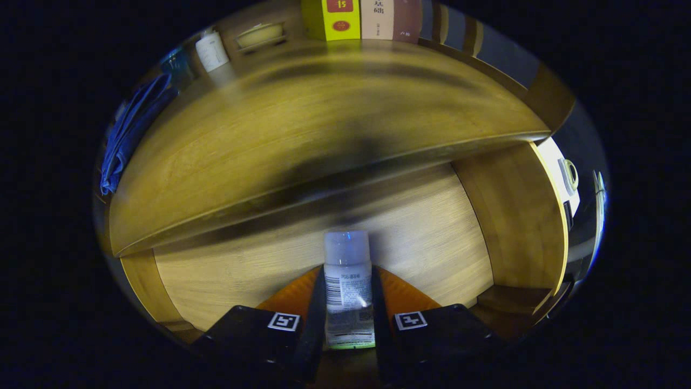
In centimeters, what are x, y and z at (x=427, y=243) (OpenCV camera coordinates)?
(7.4, 4.6, 15.4)

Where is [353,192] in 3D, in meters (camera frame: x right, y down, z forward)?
(0.003, -0.010, 0.163)

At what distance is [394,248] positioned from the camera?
0.153 m

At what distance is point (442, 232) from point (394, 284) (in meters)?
0.086

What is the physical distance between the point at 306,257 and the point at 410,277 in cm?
9.9

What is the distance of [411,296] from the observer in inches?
3.33

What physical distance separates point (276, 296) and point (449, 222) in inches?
6.63

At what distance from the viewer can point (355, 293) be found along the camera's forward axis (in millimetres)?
108

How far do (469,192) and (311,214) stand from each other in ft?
0.548

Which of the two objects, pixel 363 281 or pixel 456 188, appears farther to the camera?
pixel 456 188

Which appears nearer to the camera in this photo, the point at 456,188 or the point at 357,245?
the point at 357,245

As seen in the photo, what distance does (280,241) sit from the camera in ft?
0.493

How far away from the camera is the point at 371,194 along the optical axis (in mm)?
163

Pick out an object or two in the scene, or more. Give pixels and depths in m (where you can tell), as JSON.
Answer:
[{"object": "glossy wooden tabletop", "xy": [324, 124]}, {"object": "white printed label", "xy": [349, 286], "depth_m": 0.109}, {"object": "open wooden drawer", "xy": [432, 232], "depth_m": 0.157}]

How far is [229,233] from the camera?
0.488 feet

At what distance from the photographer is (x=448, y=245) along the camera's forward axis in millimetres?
154

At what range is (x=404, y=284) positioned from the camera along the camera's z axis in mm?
103
